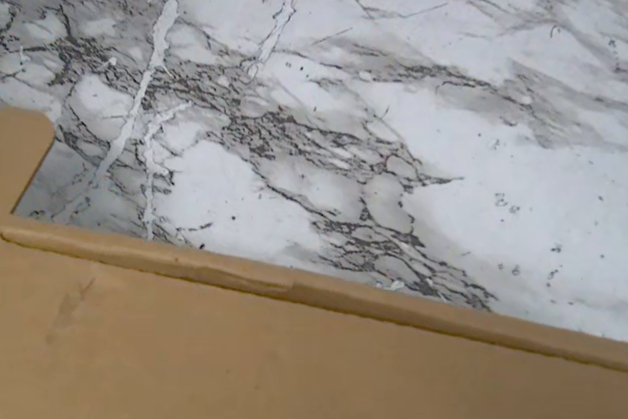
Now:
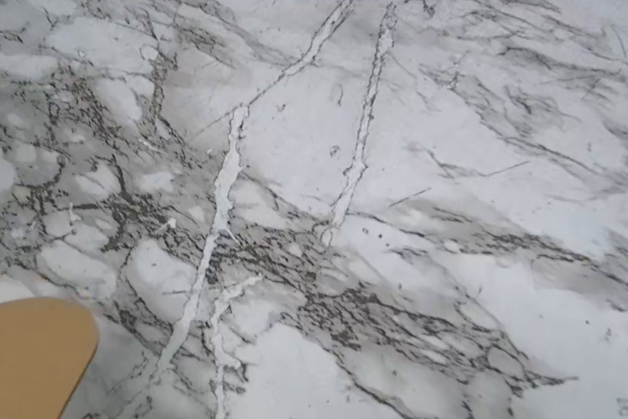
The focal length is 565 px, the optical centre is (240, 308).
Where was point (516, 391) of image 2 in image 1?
[407, 189]
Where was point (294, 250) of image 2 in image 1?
[222, 81]
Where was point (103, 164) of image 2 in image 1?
[51, 13]
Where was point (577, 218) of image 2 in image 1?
[484, 51]
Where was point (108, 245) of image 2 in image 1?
[54, 80]
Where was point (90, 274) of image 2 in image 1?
[38, 103]
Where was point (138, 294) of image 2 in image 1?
[80, 118]
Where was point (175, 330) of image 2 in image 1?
[112, 146]
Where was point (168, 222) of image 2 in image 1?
[110, 61]
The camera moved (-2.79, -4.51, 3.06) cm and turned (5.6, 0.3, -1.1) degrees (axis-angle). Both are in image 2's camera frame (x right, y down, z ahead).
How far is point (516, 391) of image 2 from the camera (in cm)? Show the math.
Same point in image 1: (407, 189)
Lens distortion: small, but non-square pixels can throw off triangulation
Estimated depth ≈ 18.4 cm
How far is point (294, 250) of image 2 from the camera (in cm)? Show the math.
Same point in image 1: (222, 81)
Lens distortion: small, but non-square pixels can throw off triangulation
Estimated depth ≈ 21.3 cm
